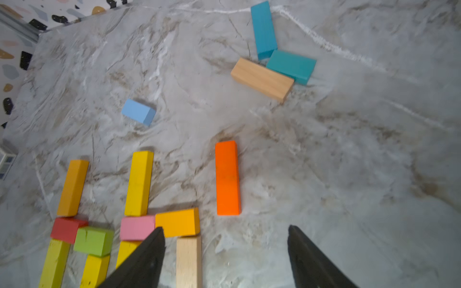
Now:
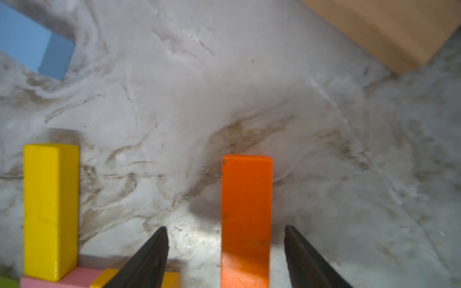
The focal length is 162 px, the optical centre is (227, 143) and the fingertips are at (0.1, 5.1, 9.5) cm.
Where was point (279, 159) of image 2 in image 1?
[241, 144]
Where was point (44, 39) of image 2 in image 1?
[147, 110]
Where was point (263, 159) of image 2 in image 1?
[231, 142]
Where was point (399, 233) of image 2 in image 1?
[297, 167]
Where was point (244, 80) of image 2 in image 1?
[223, 114]
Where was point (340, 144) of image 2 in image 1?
[265, 133]
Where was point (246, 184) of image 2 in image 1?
[224, 152]
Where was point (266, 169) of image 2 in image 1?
[232, 144]
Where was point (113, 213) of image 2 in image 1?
[166, 182]
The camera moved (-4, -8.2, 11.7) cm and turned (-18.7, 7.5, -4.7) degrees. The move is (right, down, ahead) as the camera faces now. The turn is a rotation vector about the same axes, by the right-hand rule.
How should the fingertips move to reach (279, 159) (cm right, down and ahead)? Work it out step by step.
Same point in image 1: (241, 144)
Lens distortion: small
Corrected for the turn = (241, 144) rotated by (18.7, -7.5, 4.7) degrees = (222, 90)
Parallax in y = 90 − 159 = -69 px
Pixels from centre = 90 − 143 = -53 px
Depth = (focal length × move down − pixels from centre × move ahead) / parallax = (162 × (-8.2) − (-53) × 11.7) / (-69) = (-1328.4 − (-620.1)) / (-69) = -708.3 / (-69) = 10.3 cm
Right of the camera = (x − centre x) × depth / focal length = (279 − 227) × 10.3 / 162 = 3.3 cm
Down from the camera = (y − centre y) × depth / focal length = (159 − 143) × 10.3 / 162 = 1.0 cm
From the fingertips = (right, down, depth) − fingertips = (3.3, 1.0, 10.3) − (0.1, 5.1, 9.5) = (3.2, -4.1, 0.8) cm
Is that point where the fingertips would close? no
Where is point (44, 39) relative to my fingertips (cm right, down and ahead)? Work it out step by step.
Same point in image 1: (147, 110)
Lens distortion: small
Corrected for the turn = (147, 110) rotated by (18.7, -7.5, 4.7) degrees = (110, 33)
Parallax in x = 110 − 44 = 66 px
Pixels from centre = 110 − 227 = -117 px
Depth = (focal length × move right − pixels from centre × move ahead) / parallax = (162 × (-4) − (-117) × 11.7) / 66 = (-648 − (-1368.9)) / 66 = 720.9 / 66 = 10.9 cm
Right of the camera ≈ -12.3 cm
Down from the camera ≈ -6.5 cm
From the fingertips = (right, down, depth) − fingertips = (-12.3, -6.5, 10.9) − (0.1, 5.1, 9.5) = (-12.4, -11.6, 1.4) cm
Is that point where the fingertips would close? no
